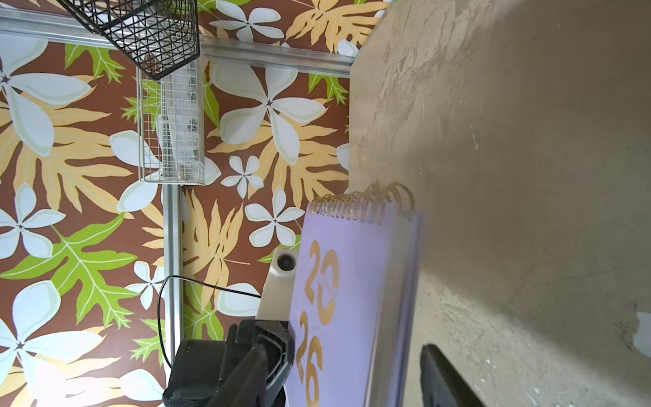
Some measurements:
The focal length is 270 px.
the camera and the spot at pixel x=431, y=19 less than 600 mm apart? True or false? true
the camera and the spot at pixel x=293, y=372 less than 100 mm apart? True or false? false
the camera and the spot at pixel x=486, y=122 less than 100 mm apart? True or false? false
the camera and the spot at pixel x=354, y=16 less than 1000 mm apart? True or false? true
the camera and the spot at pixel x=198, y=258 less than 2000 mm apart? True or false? true
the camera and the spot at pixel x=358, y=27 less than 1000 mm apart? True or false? true
